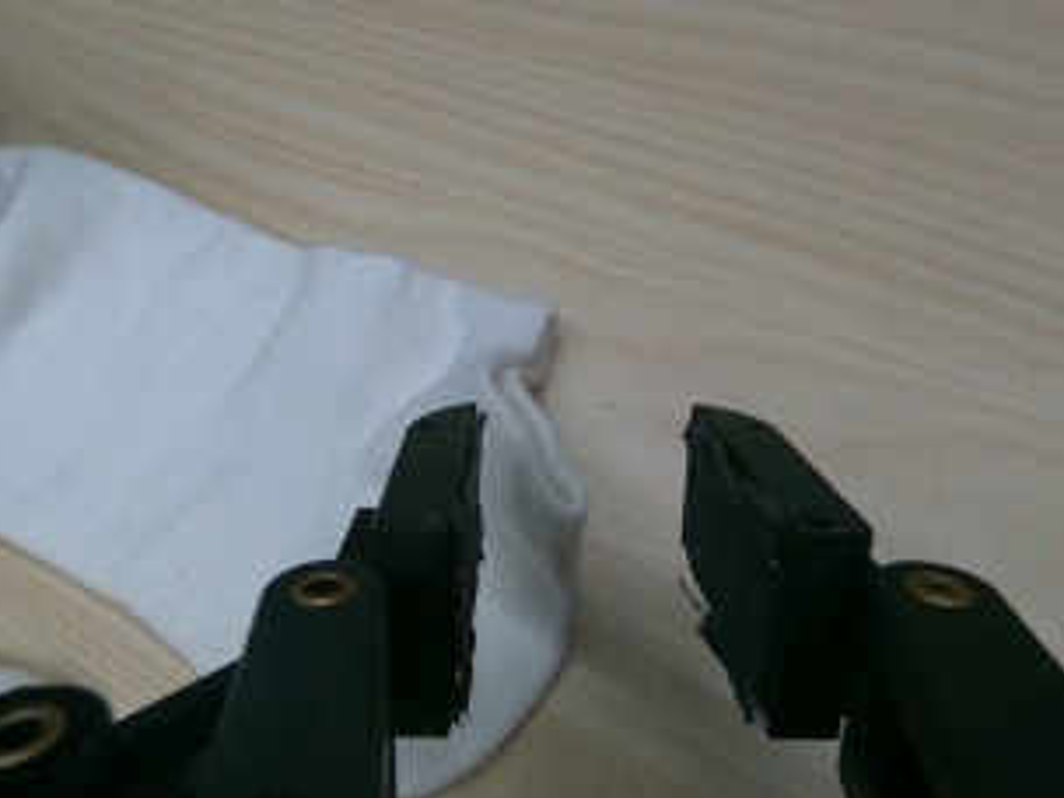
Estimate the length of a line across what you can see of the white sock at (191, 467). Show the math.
Actual size ≈ 8.2 cm
Edge pixels: (113, 598), (322, 250)
Size in pixels = sqrt((322 - 113)^2 + (598 - 250)^2) = 406 px
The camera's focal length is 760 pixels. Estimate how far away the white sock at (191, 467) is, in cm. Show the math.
Distance = focal length * actual size / size in pixels = 760 * 8.2 / 406 = 15.3 cm
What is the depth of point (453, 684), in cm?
7.4
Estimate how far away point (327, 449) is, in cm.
14.6
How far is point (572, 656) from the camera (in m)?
0.123
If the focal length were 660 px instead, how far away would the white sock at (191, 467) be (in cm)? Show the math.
Distance = focal length * actual size / size in pixels = 660 * 8.2 / 406 = 13.3 cm
